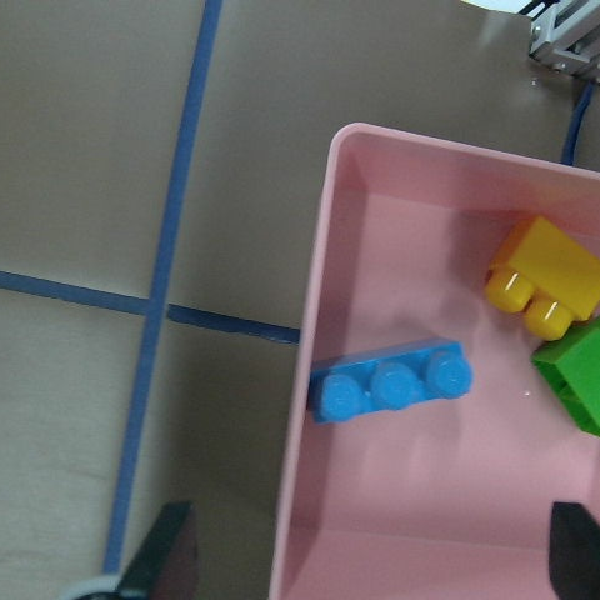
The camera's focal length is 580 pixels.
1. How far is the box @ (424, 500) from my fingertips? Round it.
about 24cm
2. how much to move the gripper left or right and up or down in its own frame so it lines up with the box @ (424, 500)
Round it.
right by 5cm and down by 10cm
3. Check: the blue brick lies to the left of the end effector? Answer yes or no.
no
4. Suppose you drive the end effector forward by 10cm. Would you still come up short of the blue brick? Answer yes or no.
yes
